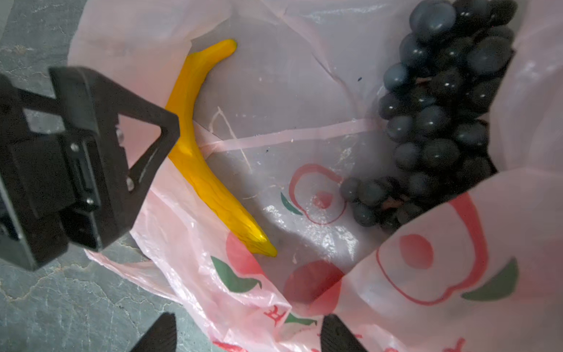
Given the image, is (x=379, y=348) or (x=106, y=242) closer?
(x=106, y=242)

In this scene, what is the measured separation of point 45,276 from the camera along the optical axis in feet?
0.773

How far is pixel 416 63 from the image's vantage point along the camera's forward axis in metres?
0.176

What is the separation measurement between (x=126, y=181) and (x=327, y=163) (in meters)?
0.154

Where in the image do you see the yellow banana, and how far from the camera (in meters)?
(208,186), 0.194 meters

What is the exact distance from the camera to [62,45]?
0.271 metres

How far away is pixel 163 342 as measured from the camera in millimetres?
71

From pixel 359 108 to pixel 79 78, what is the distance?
19.1 centimetres

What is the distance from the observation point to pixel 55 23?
0.909ft

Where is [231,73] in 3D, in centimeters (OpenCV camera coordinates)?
(-5.0, -9.2, 23.4)

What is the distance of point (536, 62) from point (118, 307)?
0.331 metres

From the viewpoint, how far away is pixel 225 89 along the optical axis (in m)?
0.233

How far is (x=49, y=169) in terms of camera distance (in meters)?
0.079

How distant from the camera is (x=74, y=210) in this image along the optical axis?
3.44 inches

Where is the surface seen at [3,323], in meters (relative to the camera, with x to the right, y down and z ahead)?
(-0.325, 0.161, 0.236)

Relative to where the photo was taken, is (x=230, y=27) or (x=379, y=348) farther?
(x=230, y=27)

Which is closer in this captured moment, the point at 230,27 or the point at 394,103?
the point at 394,103

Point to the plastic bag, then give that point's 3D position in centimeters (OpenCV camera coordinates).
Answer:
(292,98), at (0.8, -6.4, 22.3)

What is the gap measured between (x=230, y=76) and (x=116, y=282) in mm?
224
